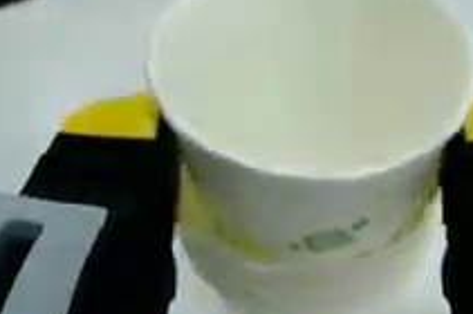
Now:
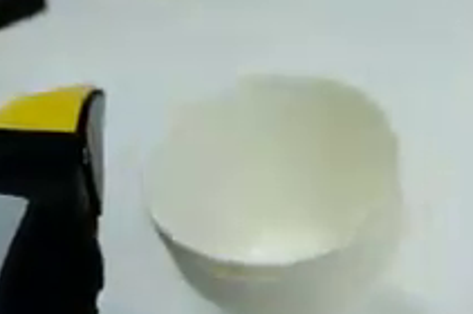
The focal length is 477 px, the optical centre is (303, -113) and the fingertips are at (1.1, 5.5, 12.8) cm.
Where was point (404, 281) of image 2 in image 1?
[412, 279]
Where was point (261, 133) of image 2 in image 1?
[279, 121]
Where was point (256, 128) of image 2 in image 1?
[274, 116]
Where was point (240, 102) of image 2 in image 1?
[256, 87]
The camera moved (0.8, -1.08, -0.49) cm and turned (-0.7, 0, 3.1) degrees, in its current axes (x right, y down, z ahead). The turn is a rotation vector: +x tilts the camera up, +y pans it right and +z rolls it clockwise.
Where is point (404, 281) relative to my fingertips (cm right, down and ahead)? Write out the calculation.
In image 1: (412, 279)
Lens distortion: too large to triangulate
Depth ≈ 15.4 cm
Right of the camera ≈ 4.5 cm
Down from the camera ≈ 17.5 cm
Offset = (right, down, depth) − fingertips = (4.5, 17.5, 15.4) − (1.1, 5.5, 12.8) = (3.4, 12.0, 2.6) cm
Is that point where the fingertips would close? no
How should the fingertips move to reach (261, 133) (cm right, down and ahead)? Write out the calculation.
In image 1: (279, 121)
Lens distortion: too large to triangulate
Depth ≈ 13.6 cm
Right of the camera ≈ -1.3 cm
Down from the camera ≈ 7.8 cm
Offset = (right, down, depth) − fingertips = (-1.3, 7.8, 13.6) − (1.1, 5.5, 12.8) = (-2.4, 2.3, 0.8) cm
Is that point where the fingertips would close? no
